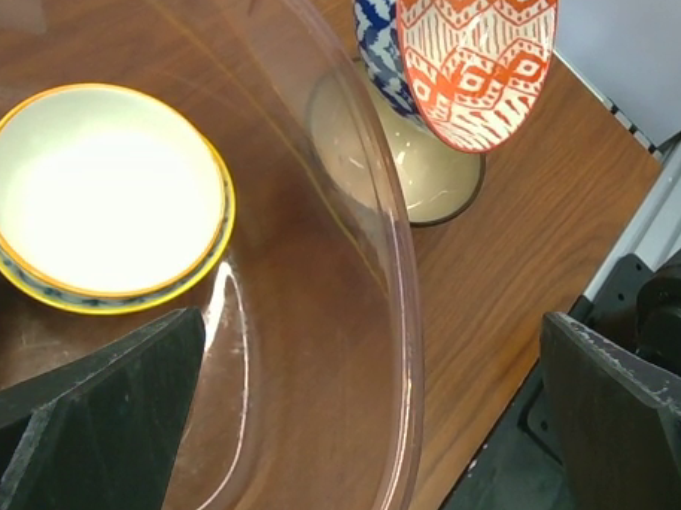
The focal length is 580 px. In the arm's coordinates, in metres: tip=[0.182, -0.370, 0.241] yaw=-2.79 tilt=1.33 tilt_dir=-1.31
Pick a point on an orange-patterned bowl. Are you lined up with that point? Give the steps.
Orange-patterned bowl: at (476, 3)
Spot straight below the gripper: (238, 440)
Offset right in the picture ≈ 0.056 m
Offset up in the picture ≈ 0.168 m
Picture right, in the arm's axes = (cos(yaw), sin(yaw)) = (cos(-2.79), sin(-2.79)) = (-0.939, -0.344)
Picture up, in the arm's axes = (-sin(yaw), cos(yaw)) = (0.344, -0.939)
Move = offset right × picture right + offset up × picture up = 0.056 × (-0.939, -0.344) + 0.168 × (0.344, -0.939) = (0.005, -0.177) m
Target = tip + move = (0.182, -0.370) + (0.005, -0.177) = (0.187, -0.547) m
Distance to move = √(0.005² + (-0.177)²) = 0.177 m
Lined up (within 0.02 m)? 0.177 ≥ 0.02, so no
